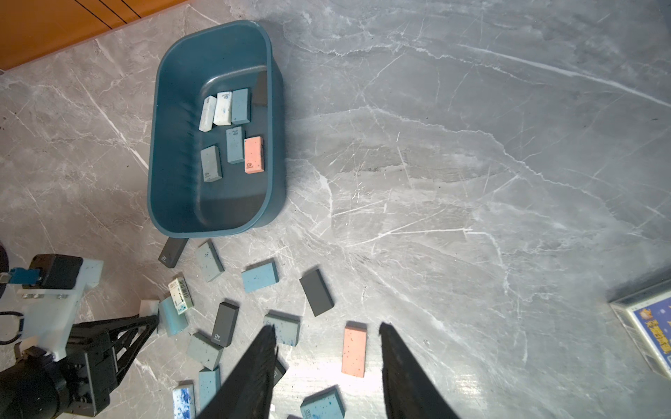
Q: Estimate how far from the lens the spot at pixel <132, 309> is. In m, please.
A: 0.346 metres.
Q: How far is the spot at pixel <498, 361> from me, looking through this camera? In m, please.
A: 0.236 metres.
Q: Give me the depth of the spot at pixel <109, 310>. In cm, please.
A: 35.5 centimetres.
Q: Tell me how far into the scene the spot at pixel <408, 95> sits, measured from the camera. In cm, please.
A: 29.4 centimetres.
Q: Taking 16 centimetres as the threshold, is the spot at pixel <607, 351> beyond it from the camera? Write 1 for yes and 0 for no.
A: 1
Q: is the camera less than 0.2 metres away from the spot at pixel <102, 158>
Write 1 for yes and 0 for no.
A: 0
